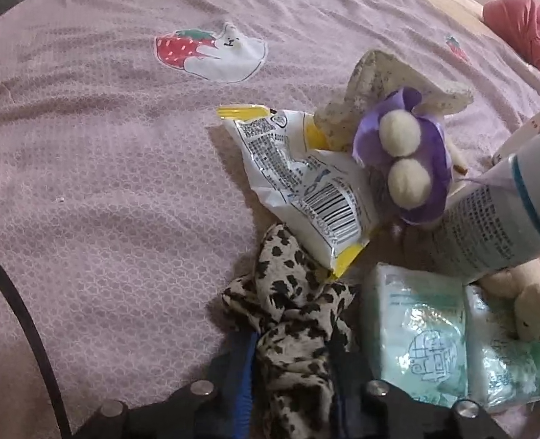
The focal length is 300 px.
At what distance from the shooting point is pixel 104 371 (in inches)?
3.79

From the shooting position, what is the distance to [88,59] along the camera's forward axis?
17.6 centimetres

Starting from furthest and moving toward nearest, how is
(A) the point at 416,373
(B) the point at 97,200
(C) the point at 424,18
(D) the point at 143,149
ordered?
(C) the point at 424,18
(D) the point at 143,149
(B) the point at 97,200
(A) the point at 416,373

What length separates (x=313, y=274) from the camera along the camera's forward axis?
11.8 cm

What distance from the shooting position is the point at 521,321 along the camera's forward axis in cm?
11.5

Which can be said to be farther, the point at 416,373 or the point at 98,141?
the point at 98,141

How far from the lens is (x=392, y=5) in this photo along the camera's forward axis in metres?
0.360

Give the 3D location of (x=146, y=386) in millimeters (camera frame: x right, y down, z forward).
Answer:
(-51, 64, 98)

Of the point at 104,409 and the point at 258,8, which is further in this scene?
the point at 258,8

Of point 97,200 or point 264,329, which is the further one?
point 97,200

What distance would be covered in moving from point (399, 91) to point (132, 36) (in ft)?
0.701

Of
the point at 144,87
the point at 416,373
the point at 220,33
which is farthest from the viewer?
the point at 220,33

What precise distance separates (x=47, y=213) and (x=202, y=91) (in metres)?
0.118

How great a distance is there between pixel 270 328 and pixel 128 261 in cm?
6.8

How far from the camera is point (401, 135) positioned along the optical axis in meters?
0.106

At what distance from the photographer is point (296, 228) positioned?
0.125 metres

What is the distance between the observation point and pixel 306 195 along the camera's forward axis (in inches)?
5.10

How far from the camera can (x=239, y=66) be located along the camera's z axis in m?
0.199

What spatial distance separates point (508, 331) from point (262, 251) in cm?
14.9

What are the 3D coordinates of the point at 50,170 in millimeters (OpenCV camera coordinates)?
(-119, -30, 129)

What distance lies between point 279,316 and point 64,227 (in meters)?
0.105

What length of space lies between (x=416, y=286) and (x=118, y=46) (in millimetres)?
261

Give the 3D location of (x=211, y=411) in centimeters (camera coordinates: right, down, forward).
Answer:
(-1.7, 5.1, 6.8)
